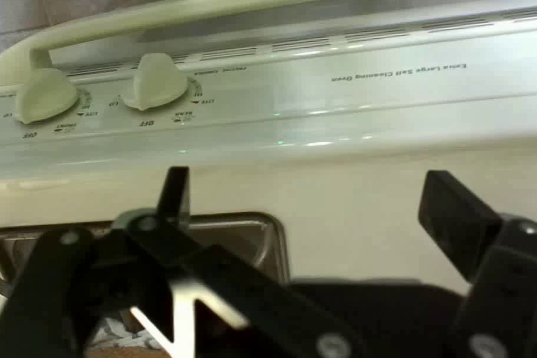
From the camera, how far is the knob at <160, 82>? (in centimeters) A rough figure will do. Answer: 32 centimeters.
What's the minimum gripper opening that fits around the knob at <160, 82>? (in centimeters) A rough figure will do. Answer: 4 centimeters.
